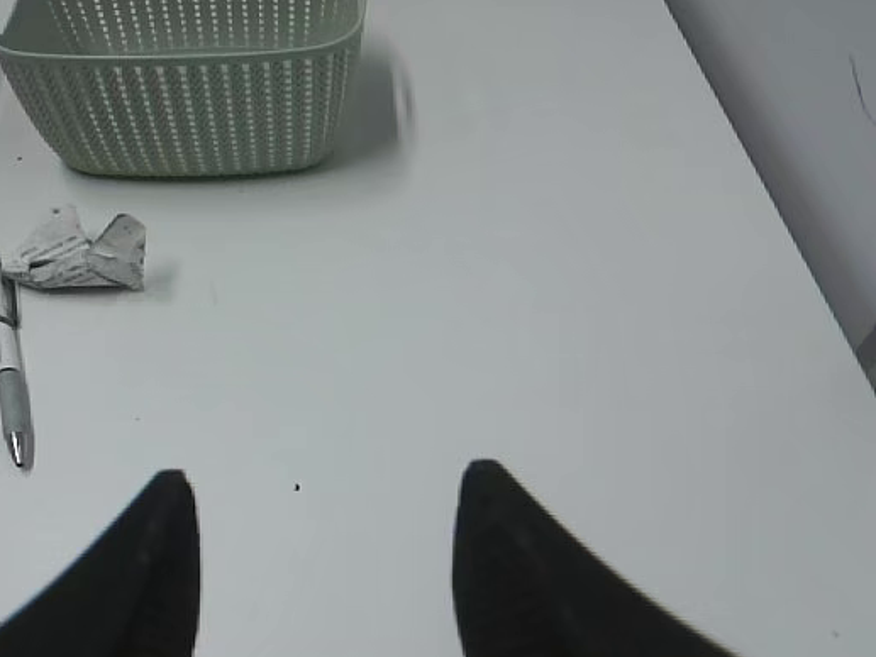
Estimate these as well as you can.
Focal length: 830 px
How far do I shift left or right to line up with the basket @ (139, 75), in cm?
Left: 9.1cm.
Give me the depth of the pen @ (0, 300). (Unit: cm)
44.2cm.
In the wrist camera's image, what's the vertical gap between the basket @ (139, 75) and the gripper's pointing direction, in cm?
Up: 2.5cm.
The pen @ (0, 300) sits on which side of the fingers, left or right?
Left.
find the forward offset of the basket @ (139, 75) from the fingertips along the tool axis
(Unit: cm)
35.7cm.
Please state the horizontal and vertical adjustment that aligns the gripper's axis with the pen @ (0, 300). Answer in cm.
Left: 16.8cm, down: 8.5cm.
